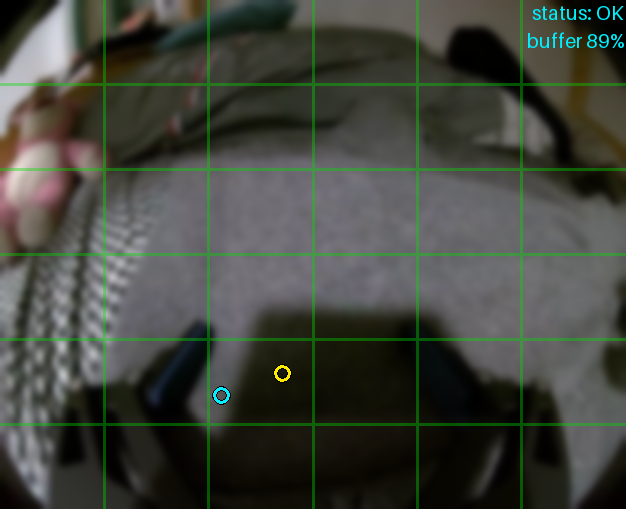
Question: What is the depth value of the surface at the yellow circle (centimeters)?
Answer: 8.8

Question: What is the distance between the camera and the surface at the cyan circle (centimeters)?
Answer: 8.1

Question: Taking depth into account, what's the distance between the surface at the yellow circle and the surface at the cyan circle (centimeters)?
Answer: 2.7

